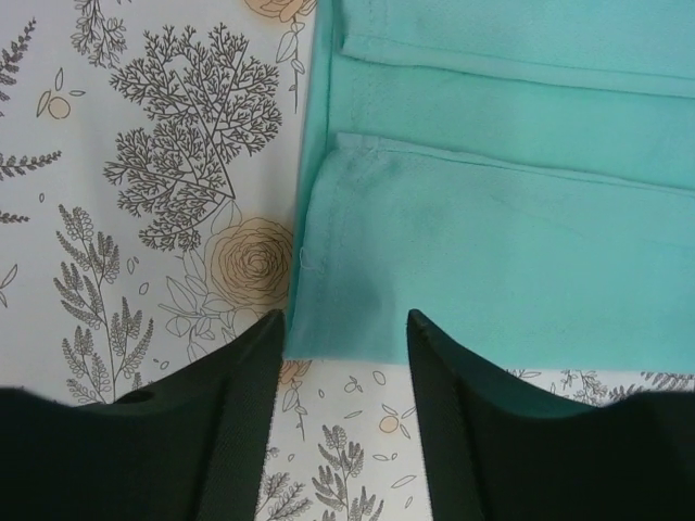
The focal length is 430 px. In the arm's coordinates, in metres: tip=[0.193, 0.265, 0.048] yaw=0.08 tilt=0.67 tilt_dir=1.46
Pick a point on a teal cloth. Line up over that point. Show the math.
Teal cloth: pixel (544, 266)
Spot straight below the gripper: (334, 297)
Offset right in the picture ≈ 0.096 m
Offset up in the picture ≈ 0.008 m
Picture right, in the arm's axes = (cos(yaw), sin(yaw)) = (cos(0.08), sin(0.08)) = (0.997, 0.080)
Picture up, in the arm's axes = (-sin(yaw), cos(yaw)) = (-0.080, 0.997)
Move = offset right × picture right + offset up × picture up = 0.096 × (0.997, 0.080) + 0.008 × (-0.080, 0.997) = (0.095, 0.016) m
Goal = tip + move = (0.193, 0.265) + (0.095, 0.016) = (0.288, 0.281) m
Distance to move = √(0.095² + 0.016²) = 0.096 m
Lined up before moving (within 0.02 m)? 0.096 ≥ 0.02, so no
